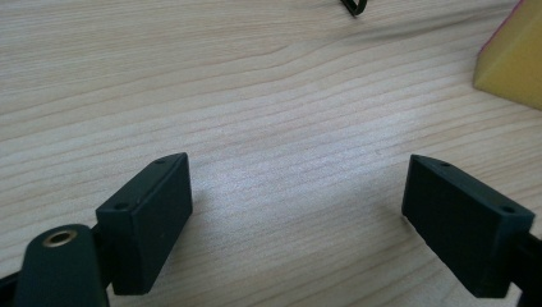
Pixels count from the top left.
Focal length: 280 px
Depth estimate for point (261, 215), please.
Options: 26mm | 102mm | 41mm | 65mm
102mm
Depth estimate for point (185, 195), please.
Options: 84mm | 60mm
84mm
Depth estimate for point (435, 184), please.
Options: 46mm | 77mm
77mm
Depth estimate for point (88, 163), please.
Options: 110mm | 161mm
110mm
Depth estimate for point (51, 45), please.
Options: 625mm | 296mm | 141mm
141mm
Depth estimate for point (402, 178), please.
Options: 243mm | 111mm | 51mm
111mm
